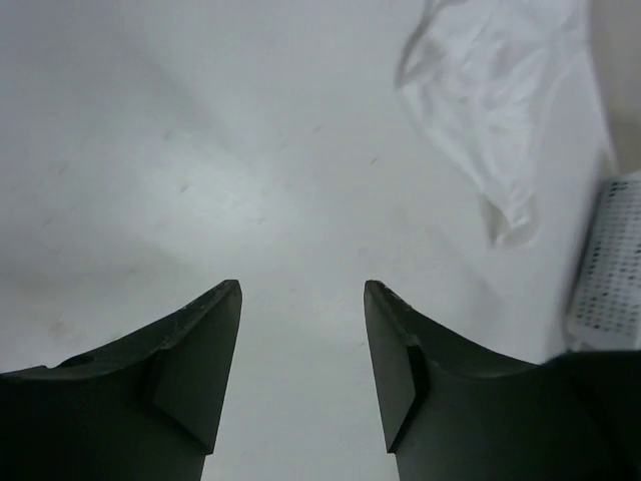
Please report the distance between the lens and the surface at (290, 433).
0.267 m

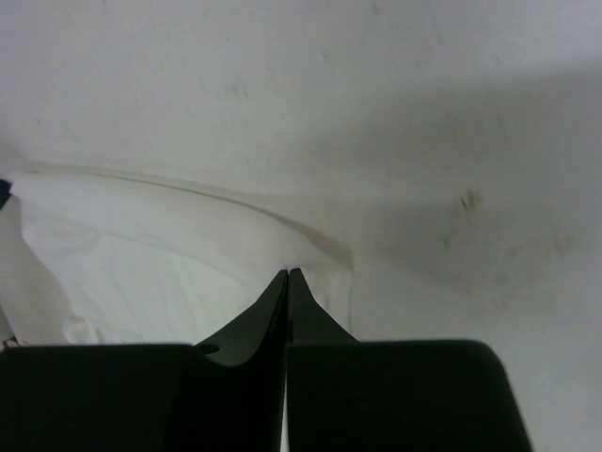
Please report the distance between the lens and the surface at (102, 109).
0.243 m

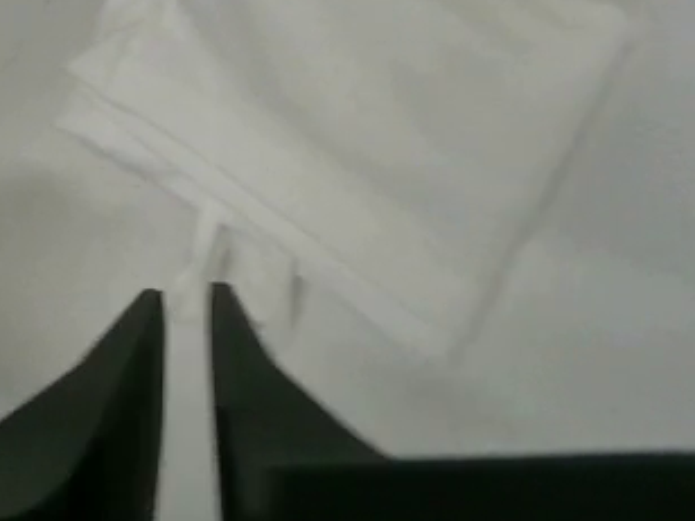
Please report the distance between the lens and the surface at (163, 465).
0.093 m

